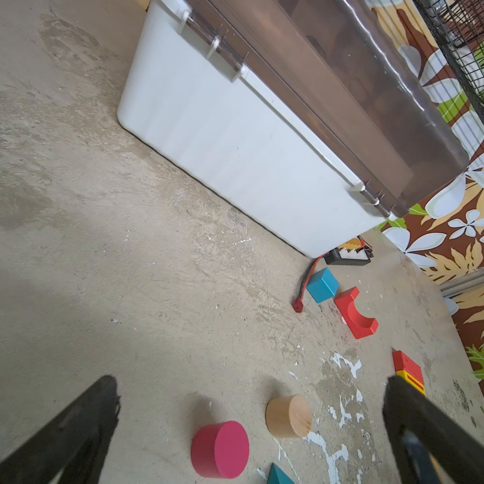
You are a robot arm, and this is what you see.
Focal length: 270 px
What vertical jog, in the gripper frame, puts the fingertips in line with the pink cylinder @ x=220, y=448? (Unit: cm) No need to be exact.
Move 11 cm down.
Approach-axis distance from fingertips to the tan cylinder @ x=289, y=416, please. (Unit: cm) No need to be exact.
Roughly 8 cm ahead of the tips.
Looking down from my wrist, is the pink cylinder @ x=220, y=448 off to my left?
Yes.
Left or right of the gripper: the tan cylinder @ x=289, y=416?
For the tan cylinder @ x=289, y=416, it's right.
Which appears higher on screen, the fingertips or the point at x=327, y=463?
In the image, the fingertips appear higher than the point at x=327, y=463.
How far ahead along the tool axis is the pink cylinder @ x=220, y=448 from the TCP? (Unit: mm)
The pink cylinder @ x=220, y=448: 40 mm.
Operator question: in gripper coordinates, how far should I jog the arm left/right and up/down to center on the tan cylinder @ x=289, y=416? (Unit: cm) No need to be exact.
Move 3 cm right and 14 cm down.
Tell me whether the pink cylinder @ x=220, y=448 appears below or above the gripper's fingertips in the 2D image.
In the 2D image, the pink cylinder @ x=220, y=448 is below the gripper's fingertips.
